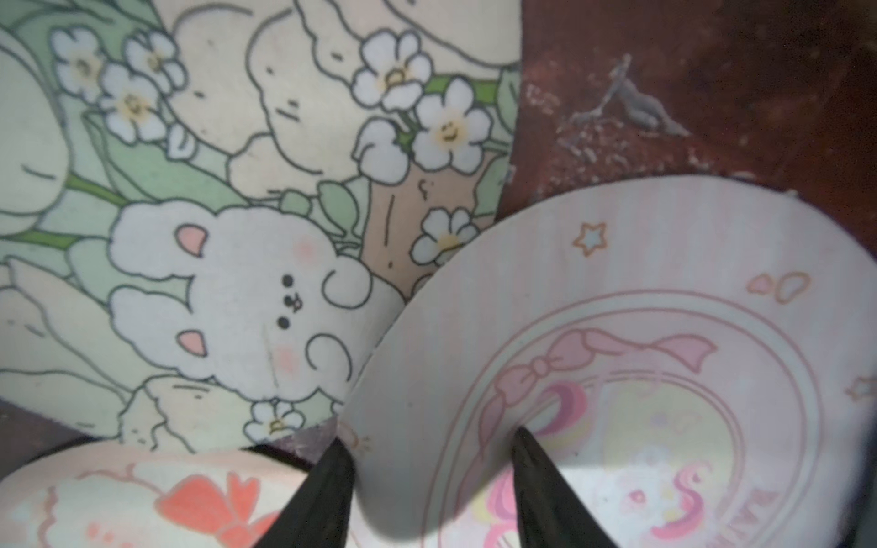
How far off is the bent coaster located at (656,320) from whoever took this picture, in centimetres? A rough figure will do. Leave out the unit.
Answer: 8
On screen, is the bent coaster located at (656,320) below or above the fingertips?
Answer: above
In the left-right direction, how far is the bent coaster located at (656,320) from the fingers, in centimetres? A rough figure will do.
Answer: 6 right
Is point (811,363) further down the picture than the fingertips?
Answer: no
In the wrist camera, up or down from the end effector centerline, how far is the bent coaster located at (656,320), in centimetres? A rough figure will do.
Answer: 4 up
